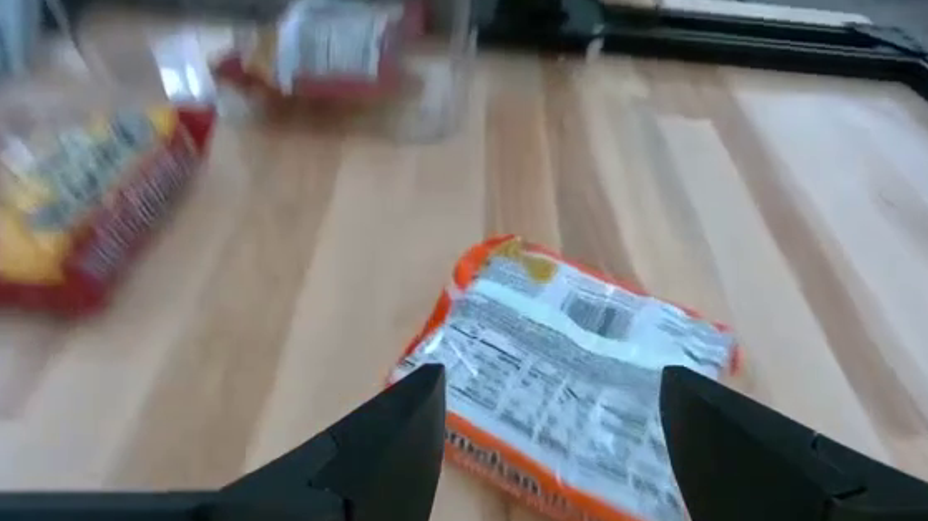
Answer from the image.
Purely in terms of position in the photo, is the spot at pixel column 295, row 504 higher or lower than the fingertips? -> Lower.
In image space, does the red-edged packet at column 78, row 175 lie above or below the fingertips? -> Above.
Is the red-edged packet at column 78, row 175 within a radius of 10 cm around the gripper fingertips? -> Nope.
